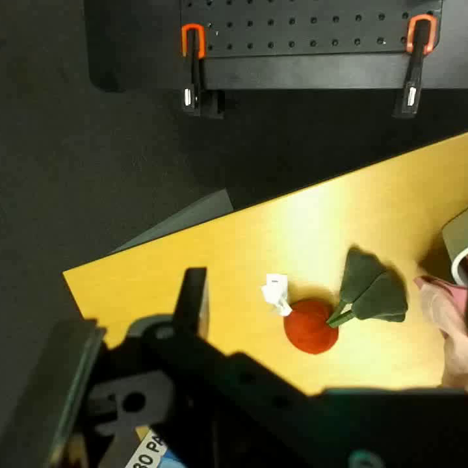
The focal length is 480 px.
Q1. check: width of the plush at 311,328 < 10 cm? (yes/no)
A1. Yes

